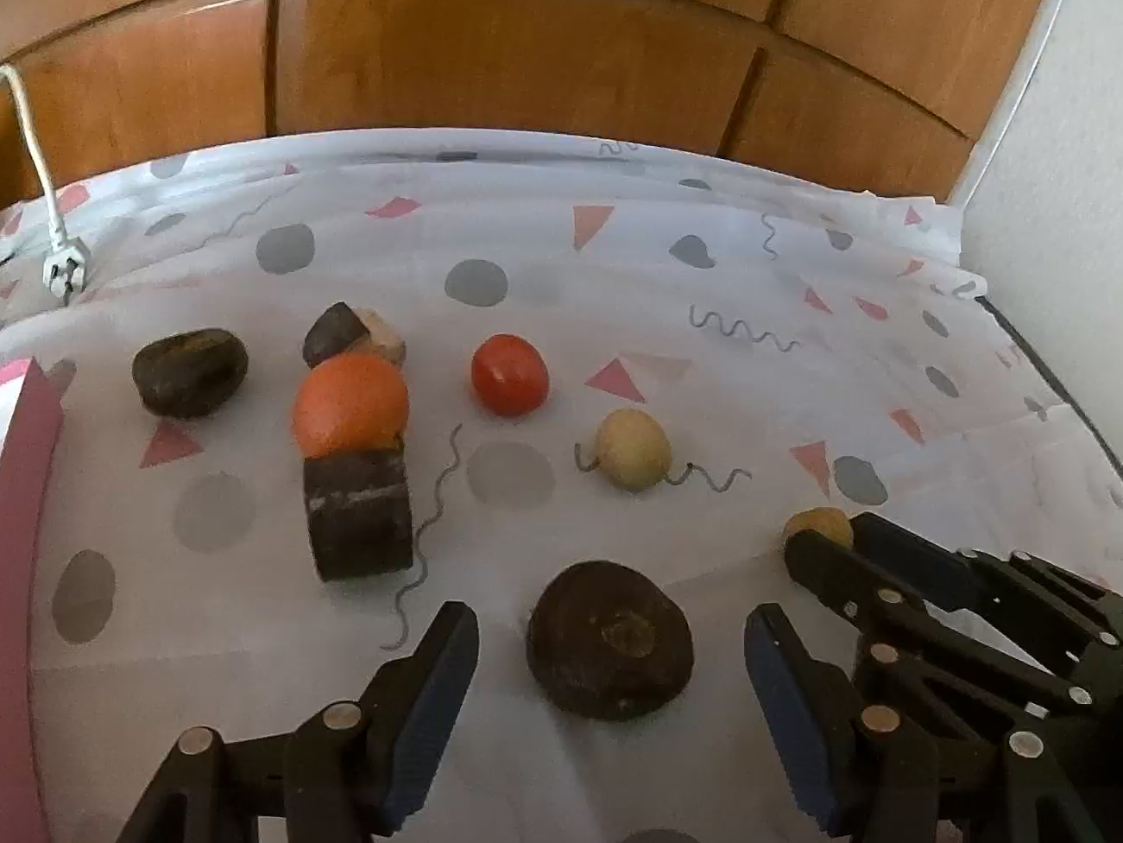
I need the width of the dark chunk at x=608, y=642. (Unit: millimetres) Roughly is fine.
43 mm
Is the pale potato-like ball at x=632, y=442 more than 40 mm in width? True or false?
false
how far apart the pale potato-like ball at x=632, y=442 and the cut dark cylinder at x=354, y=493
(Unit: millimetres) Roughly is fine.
93 mm
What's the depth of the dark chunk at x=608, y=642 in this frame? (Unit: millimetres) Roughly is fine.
126 mm
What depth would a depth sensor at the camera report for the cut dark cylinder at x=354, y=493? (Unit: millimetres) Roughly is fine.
120 mm
